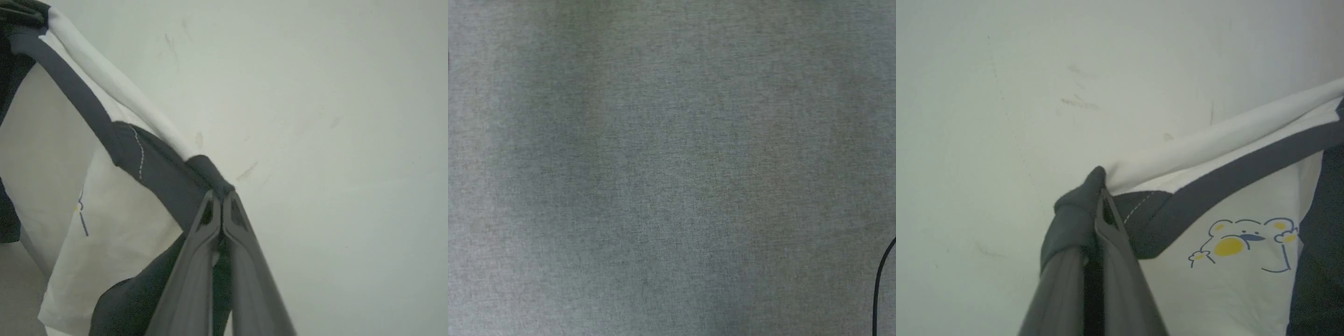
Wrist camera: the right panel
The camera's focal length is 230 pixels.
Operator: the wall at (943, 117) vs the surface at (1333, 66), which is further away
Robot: surface at (1333, 66)
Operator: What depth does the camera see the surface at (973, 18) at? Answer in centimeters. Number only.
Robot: 13.1
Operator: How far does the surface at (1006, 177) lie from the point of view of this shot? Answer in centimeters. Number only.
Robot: 17.2
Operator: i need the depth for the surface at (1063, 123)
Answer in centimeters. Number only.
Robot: 17.8
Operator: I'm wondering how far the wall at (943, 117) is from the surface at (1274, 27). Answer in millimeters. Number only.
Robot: 311
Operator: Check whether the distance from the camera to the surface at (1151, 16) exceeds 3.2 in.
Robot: Yes.
